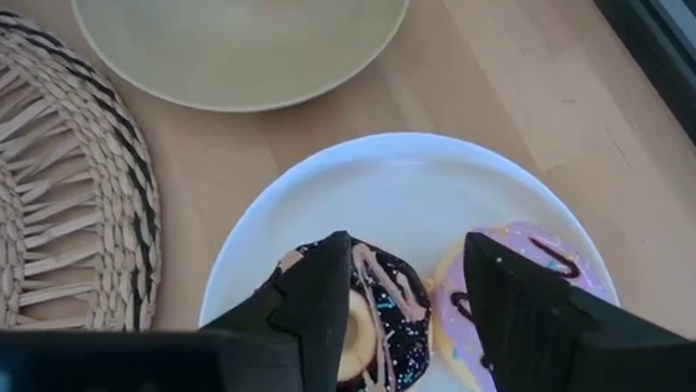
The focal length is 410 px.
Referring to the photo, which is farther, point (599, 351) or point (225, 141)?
point (225, 141)

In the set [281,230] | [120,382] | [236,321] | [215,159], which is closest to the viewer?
[120,382]

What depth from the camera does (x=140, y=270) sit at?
0.676 feet

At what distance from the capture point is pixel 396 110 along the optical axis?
240mm

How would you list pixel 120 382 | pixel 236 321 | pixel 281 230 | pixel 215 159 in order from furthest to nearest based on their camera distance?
1. pixel 215 159
2. pixel 281 230
3. pixel 236 321
4. pixel 120 382

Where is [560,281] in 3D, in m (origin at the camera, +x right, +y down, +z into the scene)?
(0.040, 0.016, 0.075)

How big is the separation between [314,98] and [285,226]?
0.083 metres

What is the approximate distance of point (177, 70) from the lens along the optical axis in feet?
0.776

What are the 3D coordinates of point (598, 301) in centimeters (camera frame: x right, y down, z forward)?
(4.2, 1.8, 6.7)

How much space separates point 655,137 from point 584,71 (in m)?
0.058

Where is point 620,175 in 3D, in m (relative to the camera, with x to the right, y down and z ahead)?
(0.160, -0.012, 0.230)

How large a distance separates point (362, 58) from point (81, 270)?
0.185 meters

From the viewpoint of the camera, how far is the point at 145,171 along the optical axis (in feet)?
0.729

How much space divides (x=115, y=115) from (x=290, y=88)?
9.9cm

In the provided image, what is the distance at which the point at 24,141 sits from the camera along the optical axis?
22.6 centimetres

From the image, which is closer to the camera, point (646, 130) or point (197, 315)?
point (197, 315)

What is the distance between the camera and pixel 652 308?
0.209 meters

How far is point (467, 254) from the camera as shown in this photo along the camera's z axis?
10.3 centimetres

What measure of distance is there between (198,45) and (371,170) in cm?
13.0

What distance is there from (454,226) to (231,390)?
7.43 inches

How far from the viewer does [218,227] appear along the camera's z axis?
217mm

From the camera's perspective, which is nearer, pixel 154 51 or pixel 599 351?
pixel 599 351

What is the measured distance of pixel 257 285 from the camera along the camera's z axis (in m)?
0.195
